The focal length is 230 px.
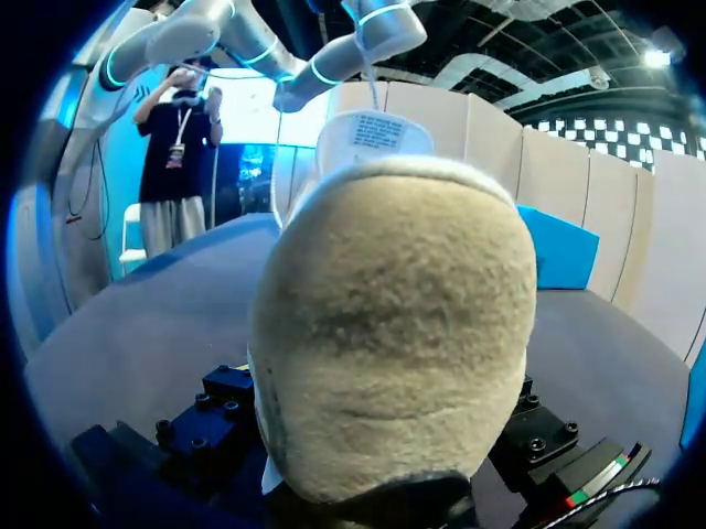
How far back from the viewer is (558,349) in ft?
0.591

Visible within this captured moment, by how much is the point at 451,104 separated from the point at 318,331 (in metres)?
2.098

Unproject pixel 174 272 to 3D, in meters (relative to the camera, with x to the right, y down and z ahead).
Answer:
(-0.273, 0.002, 0.243)

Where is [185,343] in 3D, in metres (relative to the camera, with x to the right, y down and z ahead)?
(-0.146, 0.058, 0.137)

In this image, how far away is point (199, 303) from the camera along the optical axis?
0.634ft

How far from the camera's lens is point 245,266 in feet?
0.991

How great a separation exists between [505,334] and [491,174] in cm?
212.0

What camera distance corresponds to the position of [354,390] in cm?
4.2

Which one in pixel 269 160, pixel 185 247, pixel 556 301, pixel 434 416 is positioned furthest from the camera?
pixel 269 160

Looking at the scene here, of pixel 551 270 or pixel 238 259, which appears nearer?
pixel 238 259

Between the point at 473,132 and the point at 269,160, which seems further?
the point at 269,160

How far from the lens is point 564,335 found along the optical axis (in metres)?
0.208

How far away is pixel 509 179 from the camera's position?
5.828 ft

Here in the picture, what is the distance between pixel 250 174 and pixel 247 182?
0.077 m

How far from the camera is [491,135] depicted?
61.10 inches

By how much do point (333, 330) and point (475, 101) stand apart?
215.6cm

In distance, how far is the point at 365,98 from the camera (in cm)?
155.2

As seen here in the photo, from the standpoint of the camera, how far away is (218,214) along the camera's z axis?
175.2cm

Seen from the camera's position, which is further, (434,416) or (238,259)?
(238,259)

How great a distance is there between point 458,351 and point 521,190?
2.473 metres

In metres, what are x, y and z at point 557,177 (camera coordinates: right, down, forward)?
(1.758, -0.870, 1.498)

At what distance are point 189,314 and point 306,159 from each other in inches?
73.23

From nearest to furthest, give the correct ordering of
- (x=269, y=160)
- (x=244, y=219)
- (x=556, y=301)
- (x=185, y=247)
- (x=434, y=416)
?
1. (x=434, y=416)
2. (x=556, y=301)
3. (x=185, y=247)
4. (x=244, y=219)
5. (x=269, y=160)
